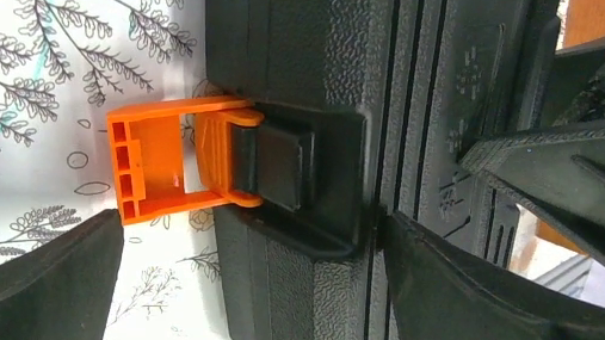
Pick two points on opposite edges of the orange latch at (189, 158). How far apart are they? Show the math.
Actual size ≈ 3.5 cm
Edge pixels: (182, 101), (196, 207)
Apparent size = √((196 − 182)² + (207 − 101)²) = 107 px
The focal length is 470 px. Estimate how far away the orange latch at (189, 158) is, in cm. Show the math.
Depth = focal length × actual size / apparent size = 470 × 3.5 / 107 = 15.4 cm
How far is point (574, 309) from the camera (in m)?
0.07
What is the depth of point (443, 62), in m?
0.14
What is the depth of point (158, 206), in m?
0.15
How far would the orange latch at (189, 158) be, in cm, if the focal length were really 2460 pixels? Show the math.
Depth = focal length × actual size / apparent size = 2460 × 3.5 / 107 = 80.5 cm
